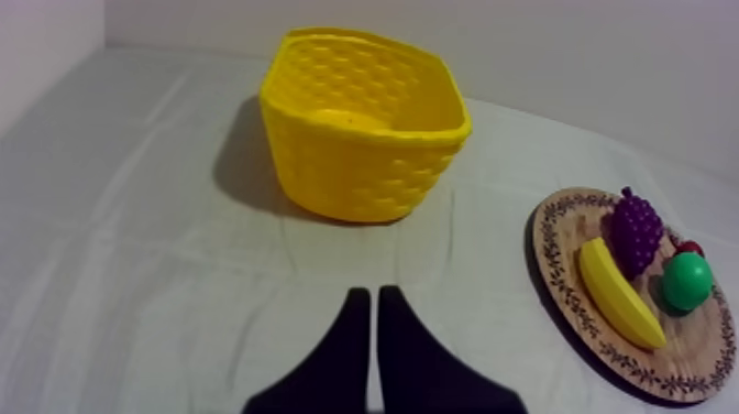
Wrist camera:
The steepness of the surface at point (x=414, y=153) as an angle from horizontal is 82 degrees.
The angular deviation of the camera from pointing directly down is 49 degrees.
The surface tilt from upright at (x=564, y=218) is 84 degrees.
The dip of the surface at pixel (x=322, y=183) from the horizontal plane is 81 degrees.
